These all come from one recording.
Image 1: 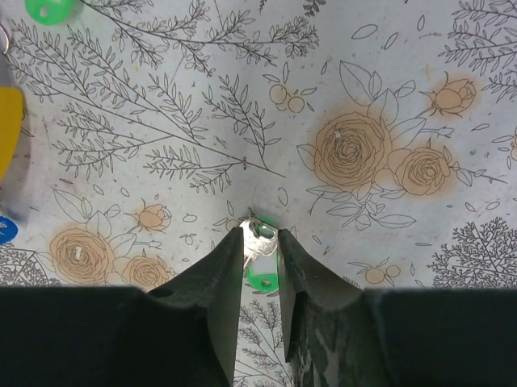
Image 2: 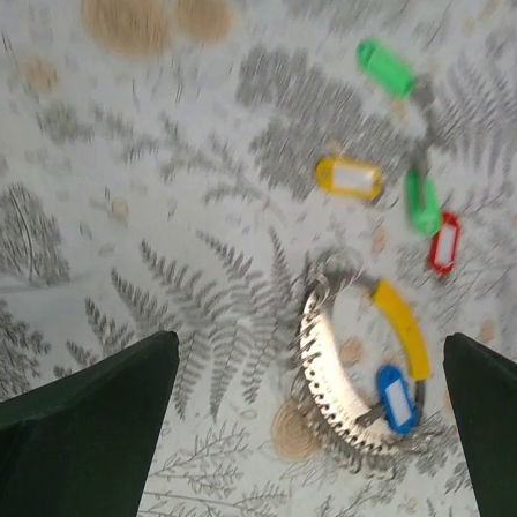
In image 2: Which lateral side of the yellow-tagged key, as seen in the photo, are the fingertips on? left
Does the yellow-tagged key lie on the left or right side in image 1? left
